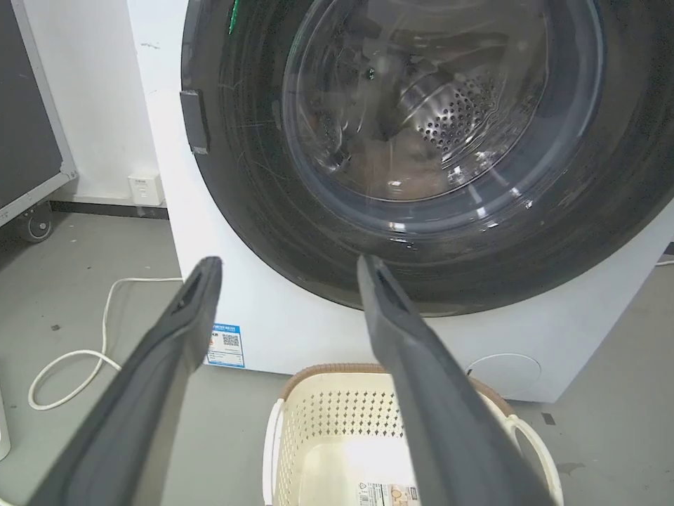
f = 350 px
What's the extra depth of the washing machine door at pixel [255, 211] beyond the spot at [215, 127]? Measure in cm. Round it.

6 cm

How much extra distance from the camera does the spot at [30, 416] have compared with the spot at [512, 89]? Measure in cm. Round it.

15 cm

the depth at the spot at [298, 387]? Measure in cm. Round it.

46 cm

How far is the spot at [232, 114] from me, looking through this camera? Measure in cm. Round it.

34 cm

